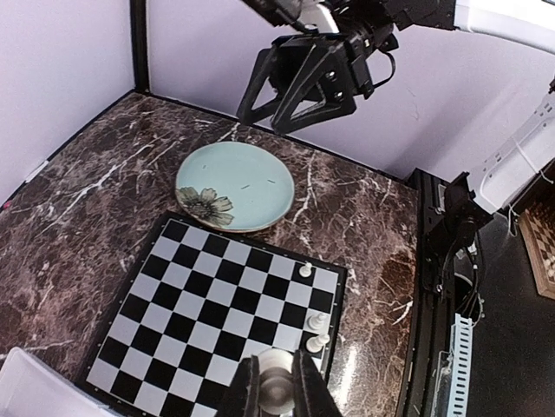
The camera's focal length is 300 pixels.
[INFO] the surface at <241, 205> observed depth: 47.0cm
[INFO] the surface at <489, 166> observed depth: 34.5cm
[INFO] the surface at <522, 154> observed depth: 28.8cm
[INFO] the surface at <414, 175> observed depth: 62.8cm
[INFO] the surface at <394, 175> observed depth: 67.2cm
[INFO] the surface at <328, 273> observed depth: 40.8cm
